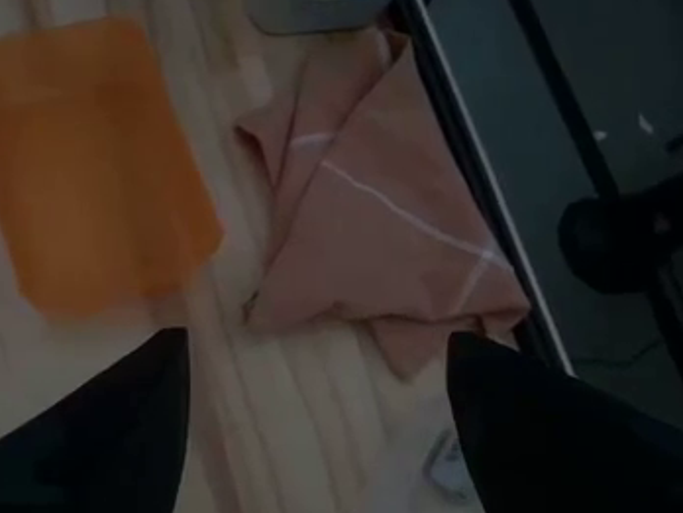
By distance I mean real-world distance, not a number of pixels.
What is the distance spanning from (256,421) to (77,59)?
0.945 feet

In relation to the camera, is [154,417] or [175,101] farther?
[175,101]

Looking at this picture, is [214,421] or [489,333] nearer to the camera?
[214,421]

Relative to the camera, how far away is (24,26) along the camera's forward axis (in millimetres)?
466

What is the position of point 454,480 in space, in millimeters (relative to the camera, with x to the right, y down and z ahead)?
(77, 157, 461)

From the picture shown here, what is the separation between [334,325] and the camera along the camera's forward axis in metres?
0.48

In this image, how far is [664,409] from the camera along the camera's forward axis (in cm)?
158.6

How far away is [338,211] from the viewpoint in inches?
19.01

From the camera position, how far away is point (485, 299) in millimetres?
497

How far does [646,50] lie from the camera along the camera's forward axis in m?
1.97

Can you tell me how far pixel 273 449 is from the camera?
0.44 metres

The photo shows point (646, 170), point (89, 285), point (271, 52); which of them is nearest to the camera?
point (89, 285)

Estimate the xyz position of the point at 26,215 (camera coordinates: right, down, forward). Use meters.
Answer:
(-0.220, -0.029, 0.424)

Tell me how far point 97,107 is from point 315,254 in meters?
0.20

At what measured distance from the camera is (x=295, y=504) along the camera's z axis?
430 millimetres

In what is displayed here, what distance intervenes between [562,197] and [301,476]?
1.42 meters

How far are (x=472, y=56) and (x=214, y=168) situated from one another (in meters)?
1.41

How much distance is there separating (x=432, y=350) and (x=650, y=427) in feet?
1.39

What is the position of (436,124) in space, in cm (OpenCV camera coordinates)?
(7.8, -11.0, 54.6)

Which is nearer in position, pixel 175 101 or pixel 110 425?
pixel 110 425

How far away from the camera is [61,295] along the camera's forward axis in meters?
0.42

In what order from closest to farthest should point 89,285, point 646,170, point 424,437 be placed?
point 89,285 < point 424,437 < point 646,170

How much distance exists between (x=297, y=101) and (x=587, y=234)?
4.181 ft
